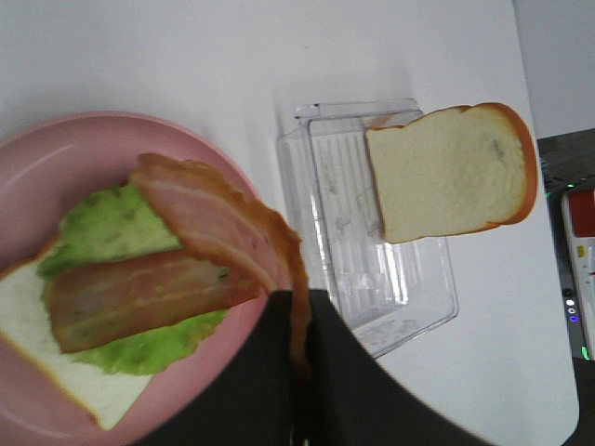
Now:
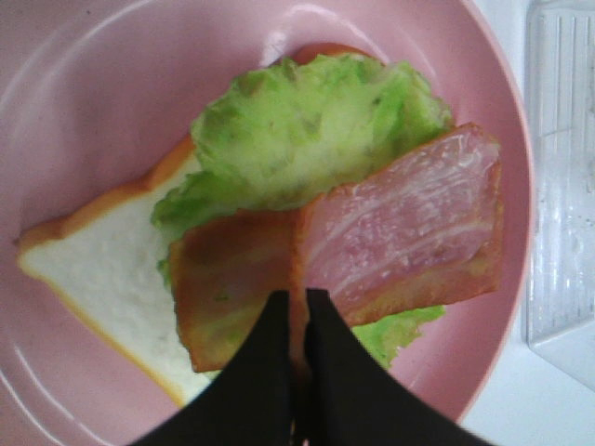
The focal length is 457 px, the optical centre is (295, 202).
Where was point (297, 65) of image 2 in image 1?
[119, 187]
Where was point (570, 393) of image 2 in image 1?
hidden
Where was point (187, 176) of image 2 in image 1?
[56, 248]
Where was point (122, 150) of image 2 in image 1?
[20, 240]
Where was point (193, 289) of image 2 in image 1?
[61, 308]
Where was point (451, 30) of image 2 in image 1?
[212, 160]
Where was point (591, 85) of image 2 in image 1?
[329, 179]
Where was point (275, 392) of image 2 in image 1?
on the gripper
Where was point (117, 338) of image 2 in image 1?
[18, 341]
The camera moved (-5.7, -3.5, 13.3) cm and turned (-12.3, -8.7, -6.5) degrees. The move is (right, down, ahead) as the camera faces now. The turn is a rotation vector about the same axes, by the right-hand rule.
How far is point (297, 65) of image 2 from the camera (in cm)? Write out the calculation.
Same point in image 1: (119, 187)
Lens distortion: small
With the camera's turn undone = (119, 187) rotated by (12.3, 8.7, 6.5) degrees = (199, 74)
Parallax in x = 199 - 297 = -98 px
Pixels from centre = 199 - 295 = -96 px
Depth = (focal length * move right - pixels from centre * move ahead) / parallax = (457 * (-5.7) - (-96) * 13.3) / (-98) = (-2604.9 - (-1276.8)) / (-98) = -1328.1 / (-98) = 13.6 cm
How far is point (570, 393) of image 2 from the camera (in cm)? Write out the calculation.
Same point in image 1: hidden, so can't triangulate
Estimated depth: about 27.5 cm
